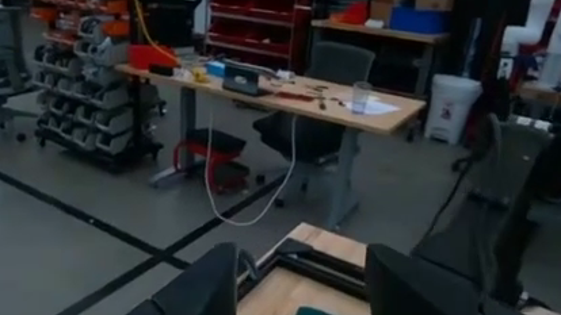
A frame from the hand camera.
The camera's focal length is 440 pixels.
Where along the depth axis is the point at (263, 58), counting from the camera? The point at (263, 58) sits about 658 cm away.
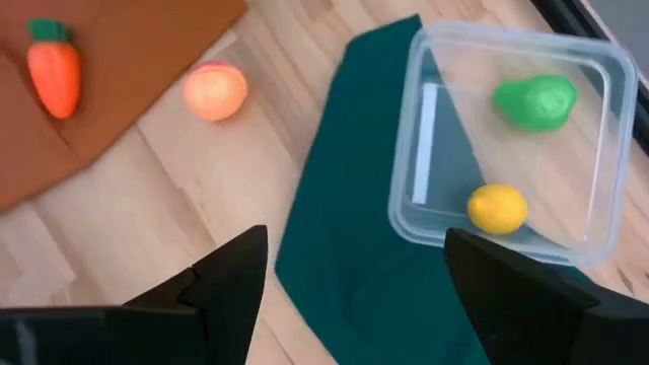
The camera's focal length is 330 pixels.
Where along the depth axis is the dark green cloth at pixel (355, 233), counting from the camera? The dark green cloth at pixel (355, 233) sits about 31 cm away.
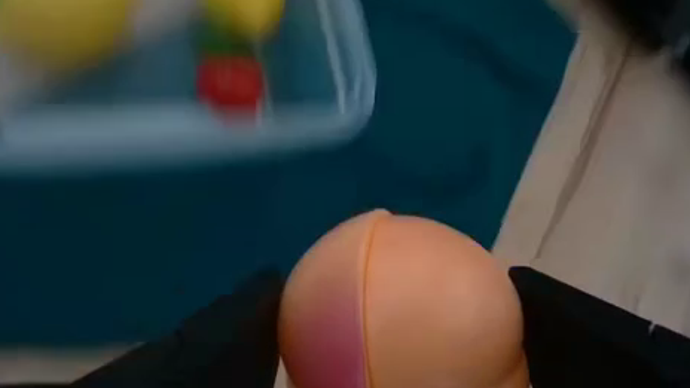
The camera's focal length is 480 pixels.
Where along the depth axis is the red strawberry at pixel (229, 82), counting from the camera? The red strawberry at pixel (229, 82) sits about 23 cm away.
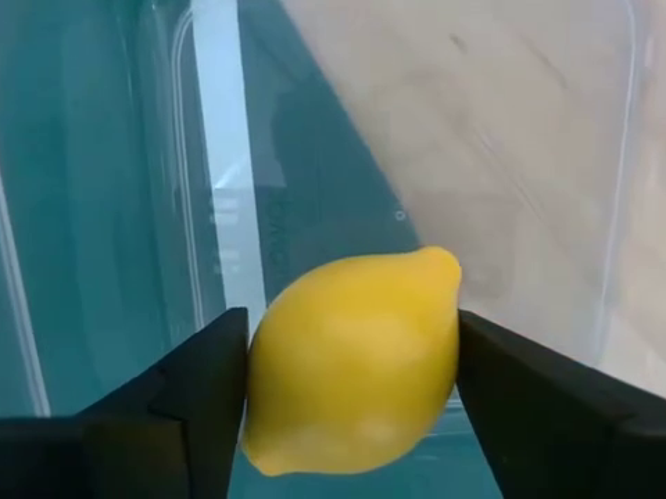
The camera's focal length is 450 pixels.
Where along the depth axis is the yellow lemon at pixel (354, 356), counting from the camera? The yellow lemon at pixel (354, 356) sits about 9 cm away.
